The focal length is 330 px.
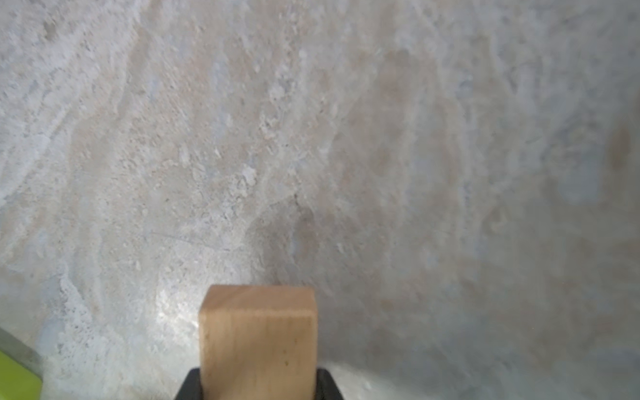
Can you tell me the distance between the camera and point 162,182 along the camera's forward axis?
0.111 m

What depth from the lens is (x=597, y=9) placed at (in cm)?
9.6

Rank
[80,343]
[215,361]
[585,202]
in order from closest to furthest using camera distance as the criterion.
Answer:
[215,361] → [585,202] → [80,343]

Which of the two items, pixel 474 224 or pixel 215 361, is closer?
pixel 215 361

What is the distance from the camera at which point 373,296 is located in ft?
0.356

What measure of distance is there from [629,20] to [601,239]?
52 mm

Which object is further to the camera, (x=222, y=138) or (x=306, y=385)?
(x=222, y=138)

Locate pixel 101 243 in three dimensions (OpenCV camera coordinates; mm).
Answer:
(-87, 16, 116)

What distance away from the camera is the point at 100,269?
0.387ft

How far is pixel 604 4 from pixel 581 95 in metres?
0.021

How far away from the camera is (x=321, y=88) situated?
10.3 centimetres

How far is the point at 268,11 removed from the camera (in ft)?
0.334

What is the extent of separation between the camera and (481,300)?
105mm

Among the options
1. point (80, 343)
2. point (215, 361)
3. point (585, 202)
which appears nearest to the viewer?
point (215, 361)

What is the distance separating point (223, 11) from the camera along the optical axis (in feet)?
0.338

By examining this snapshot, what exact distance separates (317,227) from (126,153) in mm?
75

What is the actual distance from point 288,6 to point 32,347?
168 mm

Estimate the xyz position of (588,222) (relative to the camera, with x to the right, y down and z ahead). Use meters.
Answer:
(0.071, 0.006, 0.101)

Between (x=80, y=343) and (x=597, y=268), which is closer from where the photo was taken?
(x=597, y=268)

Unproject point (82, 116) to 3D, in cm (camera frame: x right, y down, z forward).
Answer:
(-9.1, -3.0, 11.1)

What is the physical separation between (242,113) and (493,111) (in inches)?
2.93

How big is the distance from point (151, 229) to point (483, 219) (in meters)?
0.110

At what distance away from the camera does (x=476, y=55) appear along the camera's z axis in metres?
0.099
